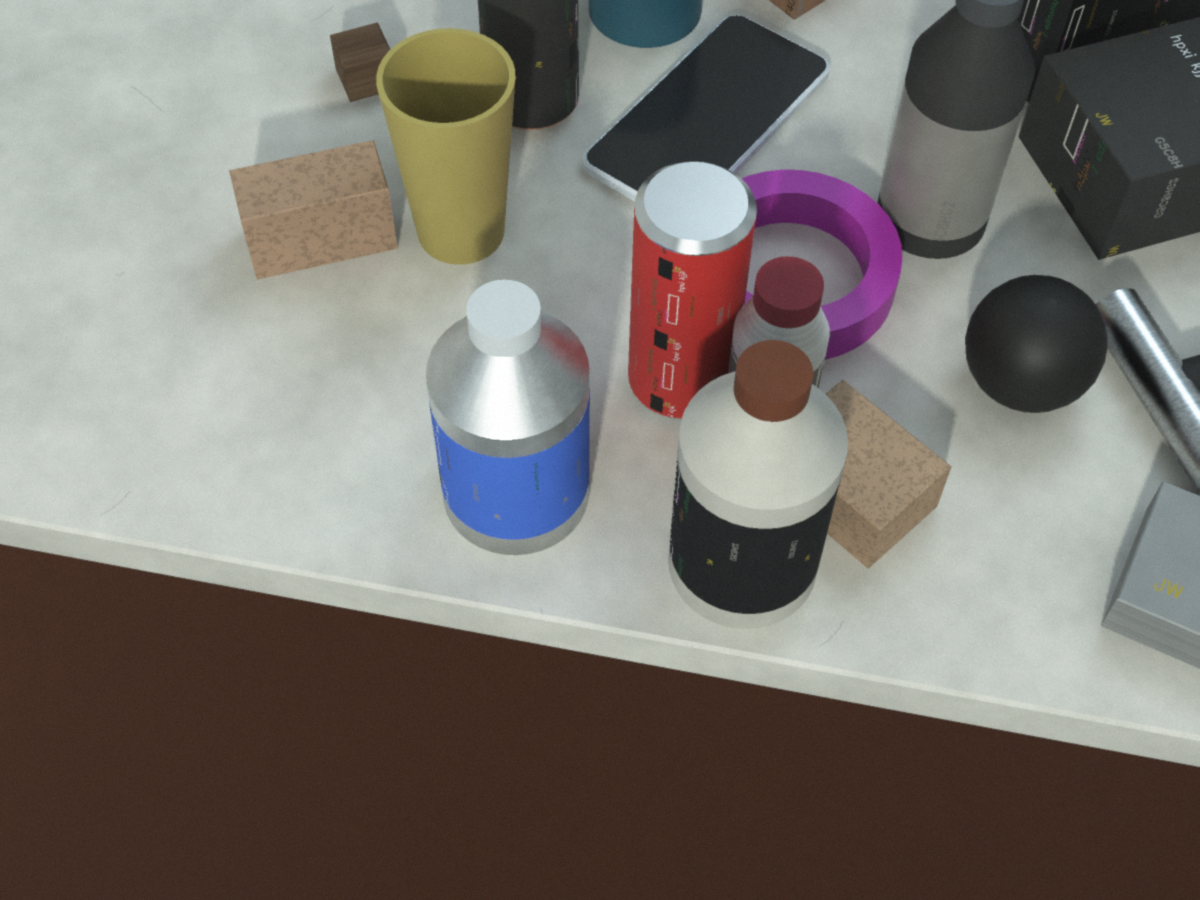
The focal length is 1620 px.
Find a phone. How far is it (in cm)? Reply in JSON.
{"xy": [710, 106], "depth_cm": 90.2}
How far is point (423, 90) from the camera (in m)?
0.808
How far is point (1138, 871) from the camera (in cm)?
161.6
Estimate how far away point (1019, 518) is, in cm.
76.9
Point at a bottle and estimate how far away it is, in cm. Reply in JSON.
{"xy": [755, 489], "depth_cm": 64.4}
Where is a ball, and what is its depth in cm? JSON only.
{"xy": [1036, 343], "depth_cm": 75.1}
